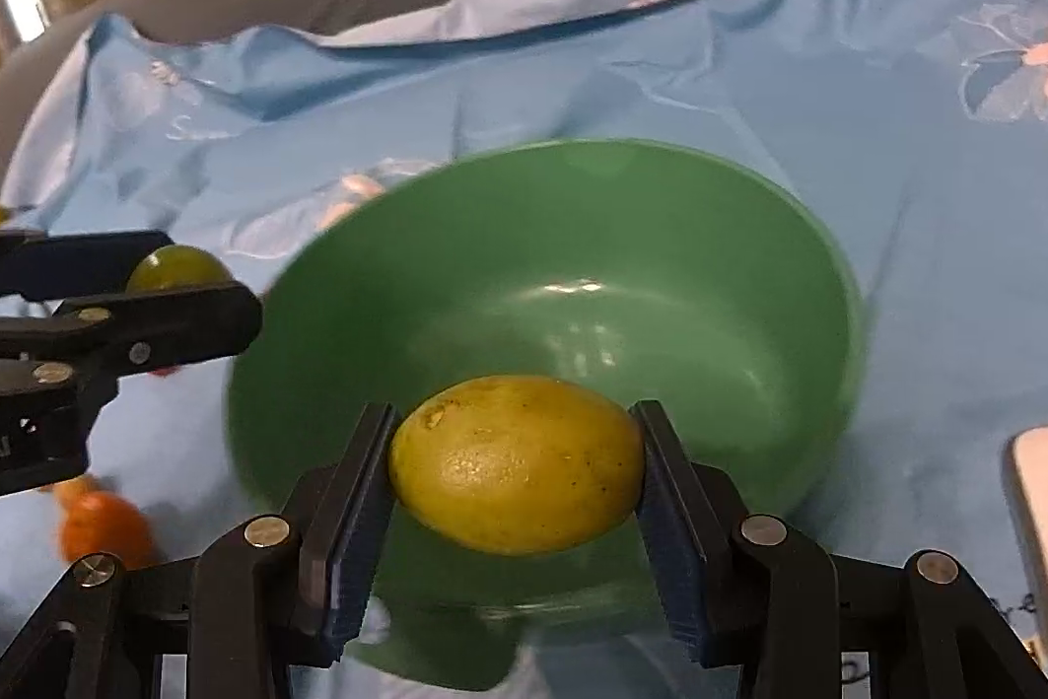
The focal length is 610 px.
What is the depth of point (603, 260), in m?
0.277
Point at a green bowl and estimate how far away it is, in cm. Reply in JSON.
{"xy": [635, 270], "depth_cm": 27.1}
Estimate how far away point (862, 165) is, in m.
0.341
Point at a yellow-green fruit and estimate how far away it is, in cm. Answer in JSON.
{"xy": [504, 461], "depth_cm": 9.2}
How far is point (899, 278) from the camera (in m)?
0.260
